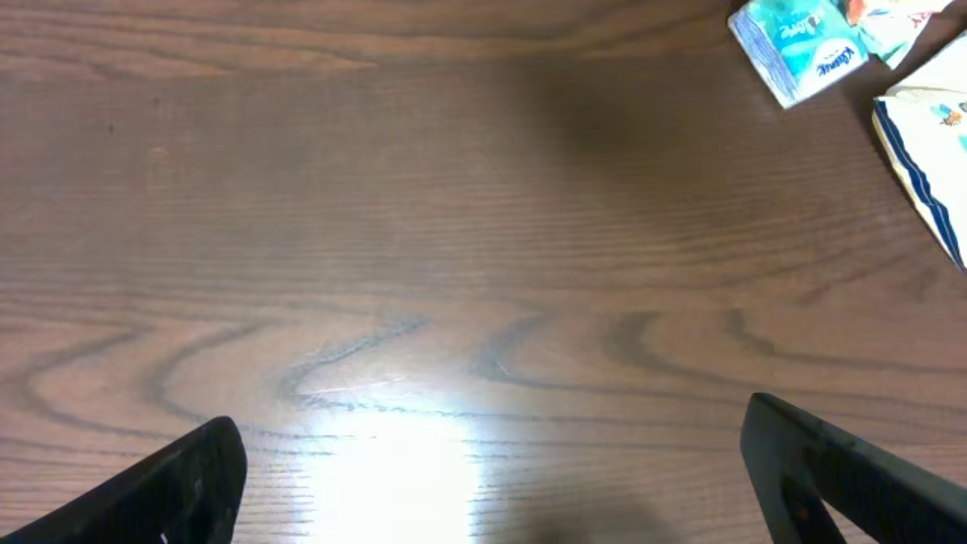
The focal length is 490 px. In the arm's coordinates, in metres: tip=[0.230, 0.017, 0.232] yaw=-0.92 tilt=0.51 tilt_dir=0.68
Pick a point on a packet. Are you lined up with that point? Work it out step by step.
Packet: pixel (922, 108)
Where the gripper would land: (487, 350)
Error right in the picture ≈ 0.257 m
Error up in the picture ≈ 0.148 m
Picture right, in the arm's axes = (cos(yaw), sin(yaw)) = (cos(-0.92), sin(-0.92)) = (0.606, -0.796)
Picture up, in the arm's axes = (-sin(yaw), cos(yaw)) = (0.796, 0.606)
Move = error right × picture right + error up × picture up = 0.257 × (0.606, -0.796) + 0.148 × (0.796, 0.606) = (0.274, -0.115) m
New position = tip + move = (0.230, 0.017) + (0.274, -0.115) = (0.504, -0.098) m
Length of the move = √(0.274² + (-0.115)²) = 0.297 m
Lined up (within 0.02 m)? 0.297 ≥ 0.02, so no
